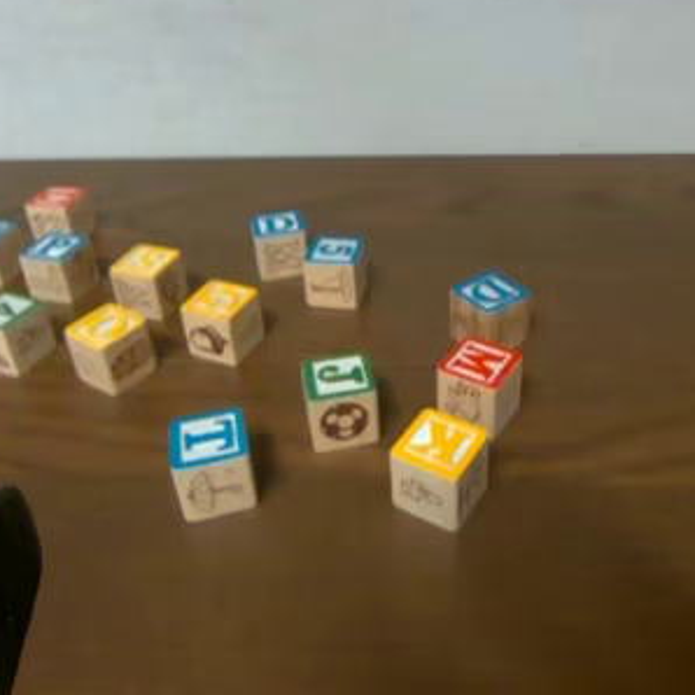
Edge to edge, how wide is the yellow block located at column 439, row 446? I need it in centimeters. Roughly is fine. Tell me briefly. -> Somewhere near 3 cm.
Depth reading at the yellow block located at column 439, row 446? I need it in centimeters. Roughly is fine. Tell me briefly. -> Around 30 cm.
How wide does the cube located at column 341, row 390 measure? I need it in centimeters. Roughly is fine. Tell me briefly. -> Best guess: 3 cm.
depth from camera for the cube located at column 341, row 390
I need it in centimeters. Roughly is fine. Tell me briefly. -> The camera is 33 cm from the cube located at column 341, row 390.
